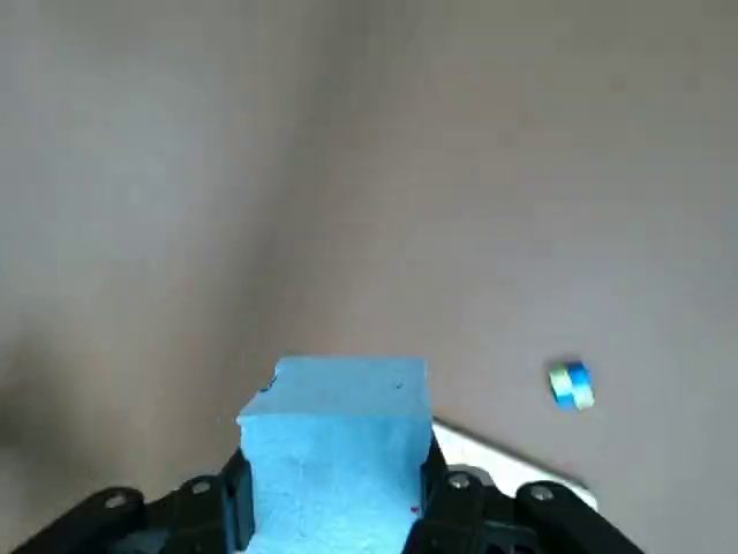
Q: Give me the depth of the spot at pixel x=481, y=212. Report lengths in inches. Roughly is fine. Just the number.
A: 19
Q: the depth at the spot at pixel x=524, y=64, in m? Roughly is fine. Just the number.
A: 0.44
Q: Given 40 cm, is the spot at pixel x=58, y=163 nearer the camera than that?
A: no
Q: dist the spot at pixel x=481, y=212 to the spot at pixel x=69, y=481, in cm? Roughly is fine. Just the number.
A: 74
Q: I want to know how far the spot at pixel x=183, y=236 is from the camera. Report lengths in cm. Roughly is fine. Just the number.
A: 55
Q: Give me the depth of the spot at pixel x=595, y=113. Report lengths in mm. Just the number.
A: 446
